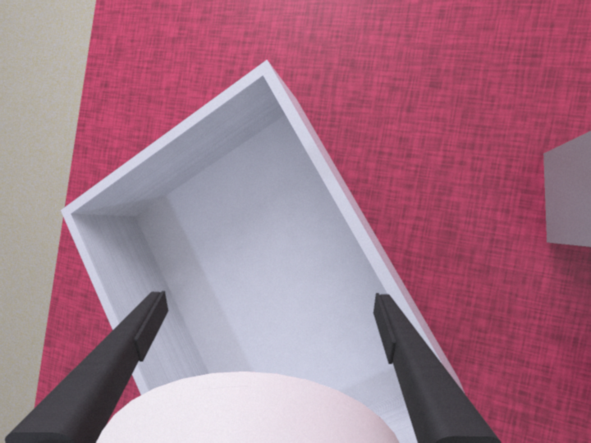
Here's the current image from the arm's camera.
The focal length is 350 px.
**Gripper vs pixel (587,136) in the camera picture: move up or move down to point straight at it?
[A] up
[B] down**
A

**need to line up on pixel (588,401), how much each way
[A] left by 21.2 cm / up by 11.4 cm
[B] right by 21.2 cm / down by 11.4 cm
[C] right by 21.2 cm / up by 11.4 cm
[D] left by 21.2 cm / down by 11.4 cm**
B

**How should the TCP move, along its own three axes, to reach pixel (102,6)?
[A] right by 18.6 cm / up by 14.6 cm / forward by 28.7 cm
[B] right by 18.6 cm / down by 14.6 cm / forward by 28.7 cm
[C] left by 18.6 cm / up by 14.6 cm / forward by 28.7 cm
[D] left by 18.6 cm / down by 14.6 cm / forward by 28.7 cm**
C

